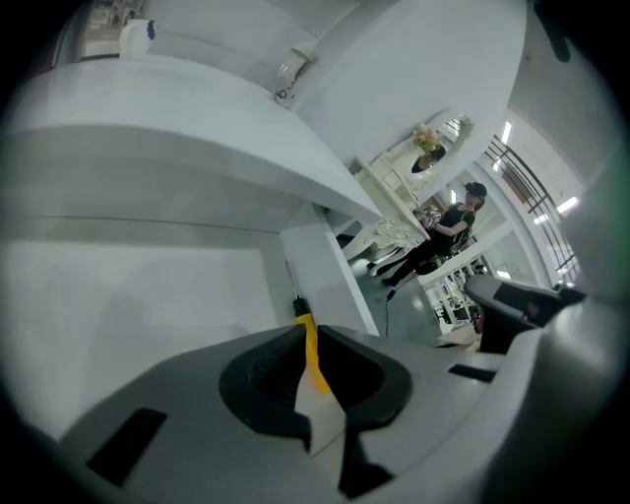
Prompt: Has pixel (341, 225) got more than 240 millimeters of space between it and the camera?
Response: no

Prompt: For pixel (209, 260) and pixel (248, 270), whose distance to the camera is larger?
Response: pixel (248, 270)

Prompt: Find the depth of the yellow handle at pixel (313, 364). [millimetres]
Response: 141 millimeters

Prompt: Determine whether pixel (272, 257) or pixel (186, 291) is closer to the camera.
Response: pixel (186, 291)

